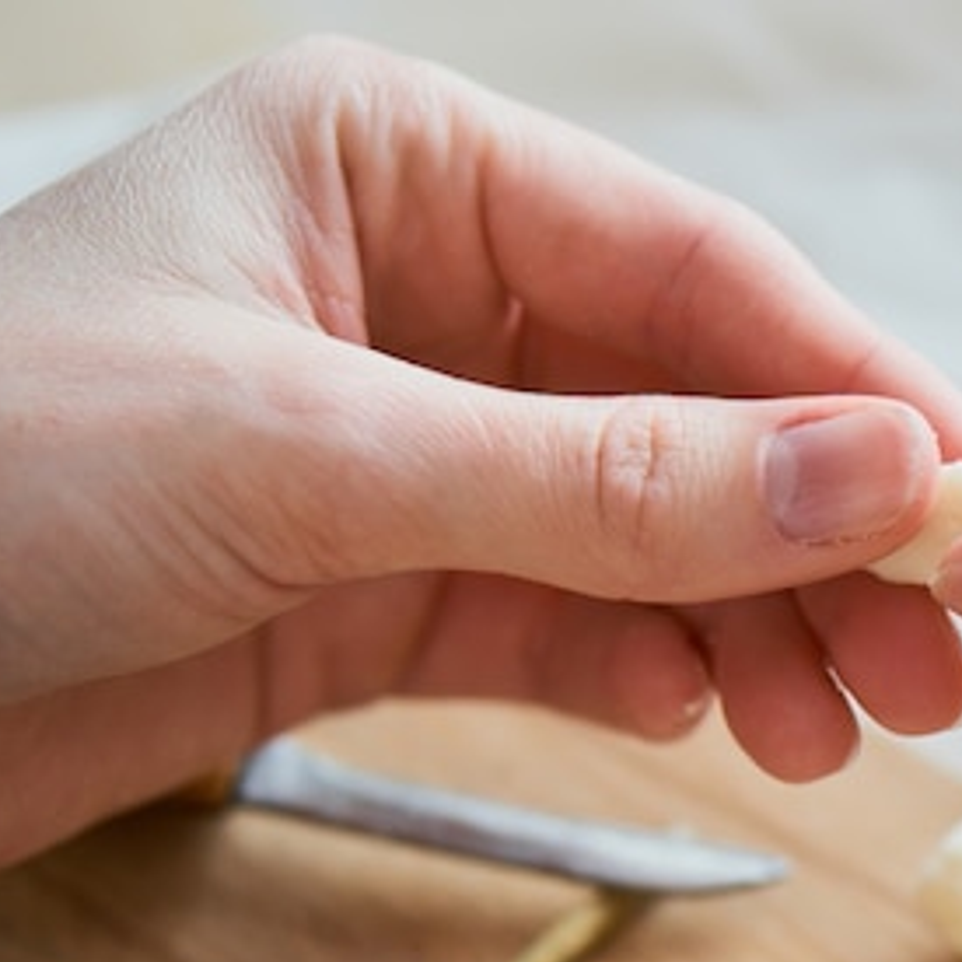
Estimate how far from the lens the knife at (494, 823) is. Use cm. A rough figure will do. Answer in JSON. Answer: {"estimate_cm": 44}
